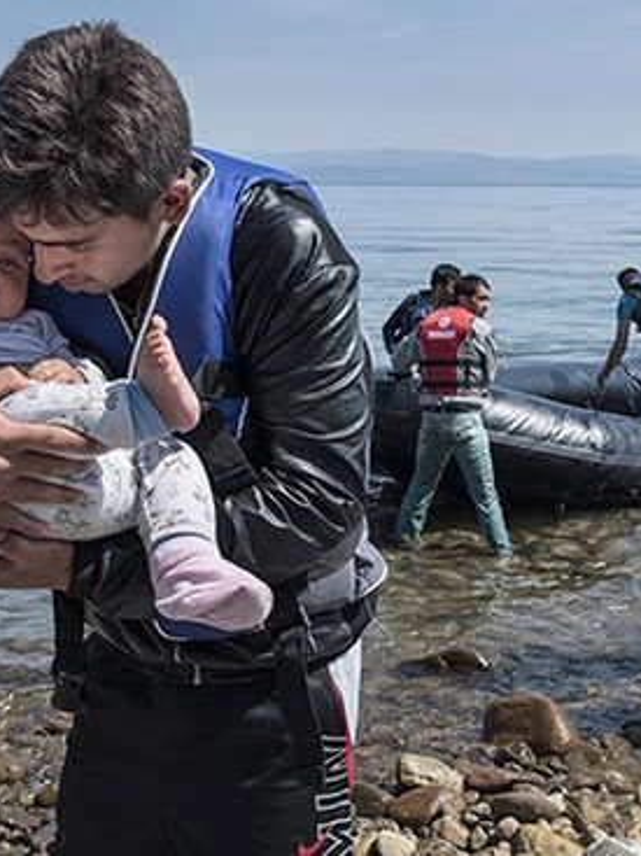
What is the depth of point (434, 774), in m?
5.22
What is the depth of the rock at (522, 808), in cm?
493.8
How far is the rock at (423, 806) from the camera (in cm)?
489.5
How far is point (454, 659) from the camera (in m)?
7.02
